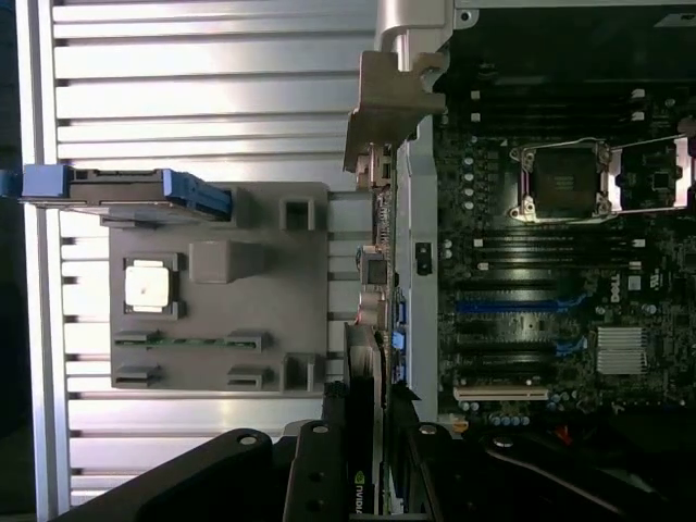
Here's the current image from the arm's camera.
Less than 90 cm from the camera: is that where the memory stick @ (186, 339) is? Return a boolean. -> True
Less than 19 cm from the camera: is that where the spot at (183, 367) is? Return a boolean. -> False
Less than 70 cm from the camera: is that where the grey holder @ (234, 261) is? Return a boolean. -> True
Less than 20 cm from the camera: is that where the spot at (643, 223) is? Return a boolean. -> False
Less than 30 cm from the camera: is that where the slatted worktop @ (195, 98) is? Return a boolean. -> False
